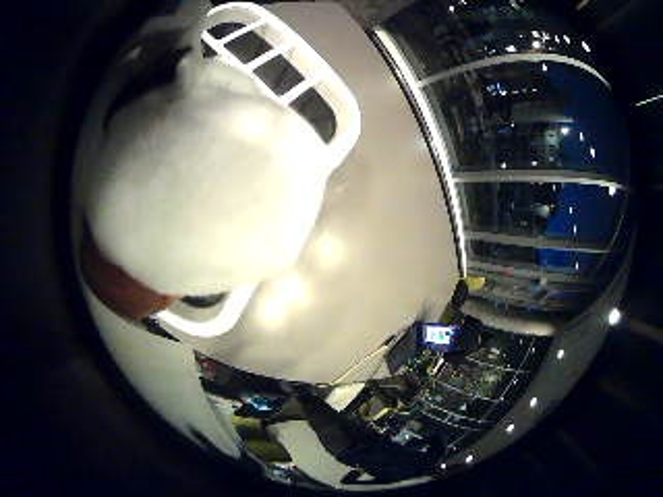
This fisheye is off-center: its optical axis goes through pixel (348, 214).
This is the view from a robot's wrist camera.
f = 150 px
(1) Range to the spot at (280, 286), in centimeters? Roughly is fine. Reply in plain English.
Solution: The distance between the lens and the spot at (280, 286) is 27 cm.
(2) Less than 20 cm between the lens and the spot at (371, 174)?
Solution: No
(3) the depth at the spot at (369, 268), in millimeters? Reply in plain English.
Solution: The distance between the lens and the spot at (369, 268) is 418 mm.
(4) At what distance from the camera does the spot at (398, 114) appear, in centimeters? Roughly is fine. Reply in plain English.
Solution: From the lens, the spot at (398, 114) is about 46 cm away.
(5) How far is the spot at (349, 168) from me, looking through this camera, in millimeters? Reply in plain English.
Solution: Along the camera's viewing axis, the spot at (349, 168) is 356 mm out.
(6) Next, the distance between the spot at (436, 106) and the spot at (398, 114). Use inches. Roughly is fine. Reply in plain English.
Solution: A string stretched from the spot at (436, 106) to the spot at (398, 114) would measure 65 in.
